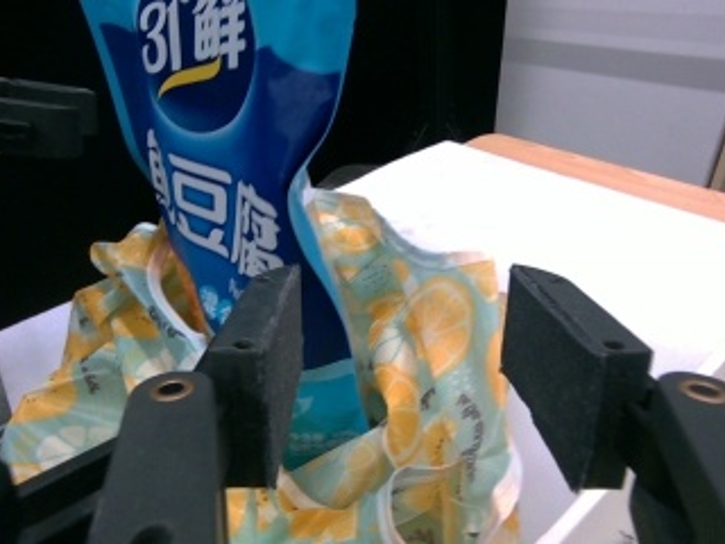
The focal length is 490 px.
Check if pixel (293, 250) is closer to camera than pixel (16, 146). Yes.
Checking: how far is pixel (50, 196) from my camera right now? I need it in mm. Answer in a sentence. Pixel (50, 196) sits about 1093 mm away.
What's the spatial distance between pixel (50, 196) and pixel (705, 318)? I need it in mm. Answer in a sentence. I'd say 1220 mm.
